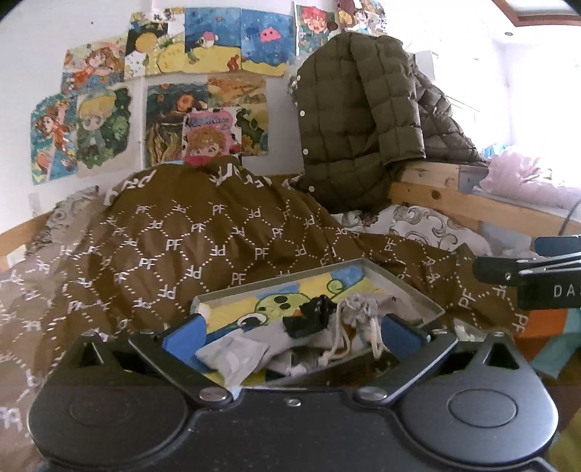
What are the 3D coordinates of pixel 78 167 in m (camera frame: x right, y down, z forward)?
(-0.867, -0.334, 0.801)

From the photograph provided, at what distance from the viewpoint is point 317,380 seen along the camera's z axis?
0.287 meters

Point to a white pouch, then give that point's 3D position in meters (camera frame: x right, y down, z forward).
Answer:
(232, 357), at (-0.074, 0.129, 0.305)

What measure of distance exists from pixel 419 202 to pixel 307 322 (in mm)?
540

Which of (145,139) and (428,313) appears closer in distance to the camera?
(428,313)

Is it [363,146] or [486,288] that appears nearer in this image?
[486,288]

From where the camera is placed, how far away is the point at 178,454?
0.038 m

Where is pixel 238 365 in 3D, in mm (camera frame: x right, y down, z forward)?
(-65, 135, 298)

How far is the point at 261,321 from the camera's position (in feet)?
1.468

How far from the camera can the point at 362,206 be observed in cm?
82.4

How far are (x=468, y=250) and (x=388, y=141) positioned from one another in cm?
39.9

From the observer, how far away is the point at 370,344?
1.005ft

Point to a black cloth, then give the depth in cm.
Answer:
(309, 318), 33.1 cm

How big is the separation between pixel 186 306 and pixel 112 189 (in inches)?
17.78

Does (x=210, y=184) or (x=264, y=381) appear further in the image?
(x=210, y=184)

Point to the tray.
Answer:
(403, 286)

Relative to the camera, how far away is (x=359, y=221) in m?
0.754

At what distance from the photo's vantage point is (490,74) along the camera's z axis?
62.94 inches

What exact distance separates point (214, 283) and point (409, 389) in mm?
503

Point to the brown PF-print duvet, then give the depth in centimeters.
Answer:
(189, 247), 53.0 centimeters

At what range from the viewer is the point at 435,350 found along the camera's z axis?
76 mm
